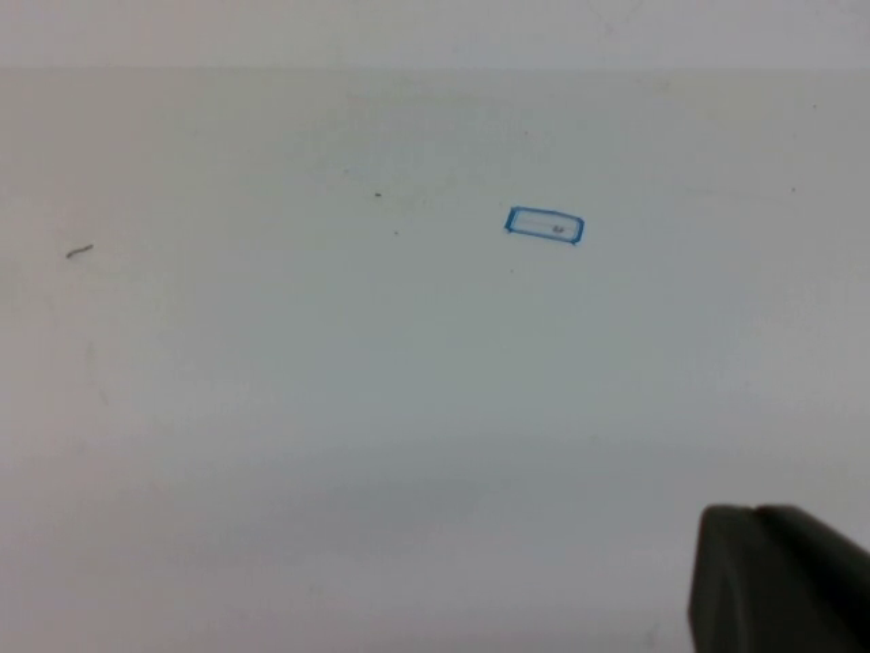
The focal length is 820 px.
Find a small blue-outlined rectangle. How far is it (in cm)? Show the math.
Pixel: (538, 223)
Endpoints: (509, 217), (582, 231)
Span in pixels = √((582 - 509)² + (231 - 217)²) = 74 px
Actual span ≈ 3.8 cm
Distance from the camera = focal length · actual span / span in pixels = 820 · 3.8 / 74 = 42.1 cm
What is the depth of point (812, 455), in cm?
32.0
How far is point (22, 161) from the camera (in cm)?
43.7
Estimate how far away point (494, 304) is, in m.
0.374
